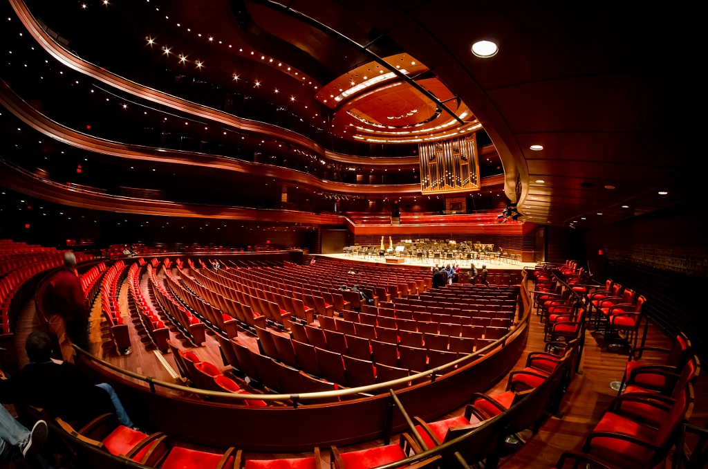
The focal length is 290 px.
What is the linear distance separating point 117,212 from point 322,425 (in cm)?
1570

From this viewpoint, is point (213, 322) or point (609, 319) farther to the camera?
point (213, 322)

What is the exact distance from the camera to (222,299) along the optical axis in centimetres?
631

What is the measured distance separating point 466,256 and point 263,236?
1325 cm

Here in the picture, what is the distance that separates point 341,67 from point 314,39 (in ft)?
7.01

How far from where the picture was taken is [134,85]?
43.3 feet

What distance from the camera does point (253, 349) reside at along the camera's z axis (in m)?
4.78

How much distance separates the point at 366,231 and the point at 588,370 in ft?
56.8

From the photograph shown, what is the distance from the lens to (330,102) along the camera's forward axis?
1744cm

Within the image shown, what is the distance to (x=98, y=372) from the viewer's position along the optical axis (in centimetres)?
250

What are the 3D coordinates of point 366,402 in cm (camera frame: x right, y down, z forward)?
(10, 137, 233)

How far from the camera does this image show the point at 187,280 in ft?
32.0

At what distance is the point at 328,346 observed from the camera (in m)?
3.99

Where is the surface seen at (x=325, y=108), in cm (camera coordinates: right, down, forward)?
(-192, -865, 1967)

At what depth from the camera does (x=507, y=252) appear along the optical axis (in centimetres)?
1672

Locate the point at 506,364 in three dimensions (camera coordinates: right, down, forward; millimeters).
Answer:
(1906, 1621, 3586)

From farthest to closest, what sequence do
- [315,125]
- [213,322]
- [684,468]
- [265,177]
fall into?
[315,125] → [265,177] → [213,322] → [684,468]

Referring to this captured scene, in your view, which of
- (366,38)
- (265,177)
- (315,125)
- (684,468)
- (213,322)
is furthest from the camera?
(315,125)

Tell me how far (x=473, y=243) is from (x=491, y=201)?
6.75 meters

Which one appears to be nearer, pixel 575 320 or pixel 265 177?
pixel 575 320

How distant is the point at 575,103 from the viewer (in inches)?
73.5

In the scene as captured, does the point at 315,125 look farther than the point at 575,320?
Yes

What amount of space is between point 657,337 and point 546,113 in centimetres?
535
